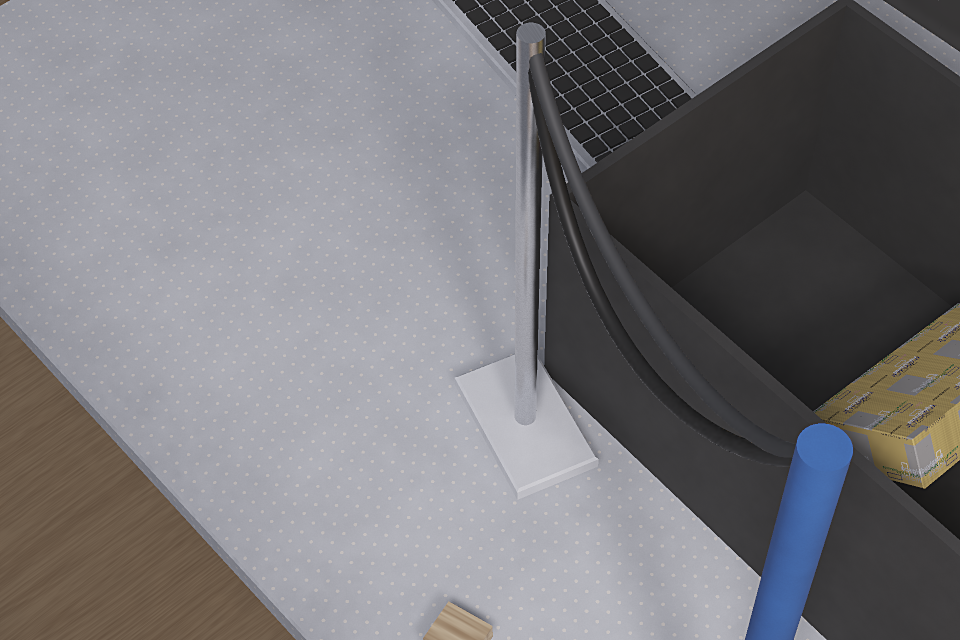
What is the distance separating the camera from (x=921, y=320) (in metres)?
1.387

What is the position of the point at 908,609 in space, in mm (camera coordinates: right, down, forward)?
(277, 187, 1108)

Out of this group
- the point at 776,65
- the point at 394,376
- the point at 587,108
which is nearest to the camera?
the point at 776,65

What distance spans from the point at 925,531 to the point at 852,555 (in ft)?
0.320

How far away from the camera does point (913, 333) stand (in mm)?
1380

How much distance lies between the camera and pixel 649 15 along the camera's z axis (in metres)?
1.596

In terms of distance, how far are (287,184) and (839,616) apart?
1.977 ft

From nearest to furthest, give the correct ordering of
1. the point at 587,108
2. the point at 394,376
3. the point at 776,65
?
the point at 776,65
the point at 394,376
the point at 587,108

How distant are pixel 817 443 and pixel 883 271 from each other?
64.0 centimetres

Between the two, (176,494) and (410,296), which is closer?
(176,494)

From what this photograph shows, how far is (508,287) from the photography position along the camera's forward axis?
1416 millimetres

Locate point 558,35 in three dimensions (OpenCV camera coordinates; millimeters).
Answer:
(72, -260, 1562)

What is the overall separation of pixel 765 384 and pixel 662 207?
24.6 centimetres

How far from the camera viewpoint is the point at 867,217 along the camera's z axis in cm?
141.9

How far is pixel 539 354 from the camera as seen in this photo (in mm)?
1376

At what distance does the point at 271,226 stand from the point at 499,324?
21.9 centimetres

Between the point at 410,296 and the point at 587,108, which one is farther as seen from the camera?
the point at 587,108

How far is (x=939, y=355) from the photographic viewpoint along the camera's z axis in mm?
1229

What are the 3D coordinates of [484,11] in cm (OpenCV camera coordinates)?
(0.4, -28.4, 157.8)

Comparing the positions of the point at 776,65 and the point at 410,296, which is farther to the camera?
the point at 410,296

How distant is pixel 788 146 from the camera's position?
1.385m

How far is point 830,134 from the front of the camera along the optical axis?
1.396 meters

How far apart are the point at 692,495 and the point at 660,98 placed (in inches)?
15.89
